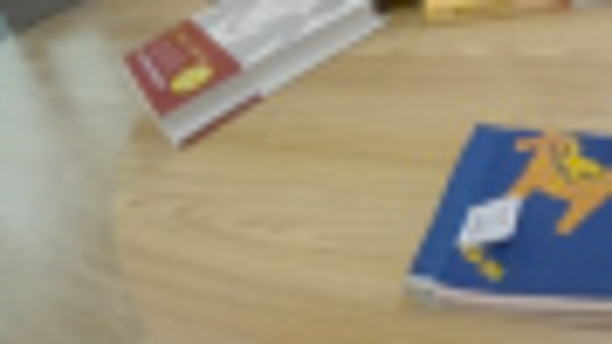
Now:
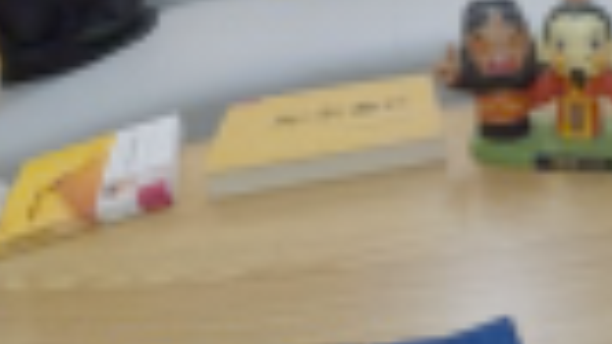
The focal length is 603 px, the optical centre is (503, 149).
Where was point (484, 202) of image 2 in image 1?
out of view
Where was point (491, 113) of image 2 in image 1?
out of view
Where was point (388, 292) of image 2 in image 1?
out of view
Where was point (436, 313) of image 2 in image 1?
out of view
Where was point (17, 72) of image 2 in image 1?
out of view
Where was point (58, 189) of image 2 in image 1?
out of view
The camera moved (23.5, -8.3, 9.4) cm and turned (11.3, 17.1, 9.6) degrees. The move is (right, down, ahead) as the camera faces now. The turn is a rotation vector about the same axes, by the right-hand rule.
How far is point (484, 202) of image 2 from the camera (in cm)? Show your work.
Match in image 1: out of view, so can't triangulate
Estimated depth ≈ 43.9 cm
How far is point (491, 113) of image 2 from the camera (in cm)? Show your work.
Match in image 1: out of view, so can't triangulate
Estimated depth ≈ 47.6 cm
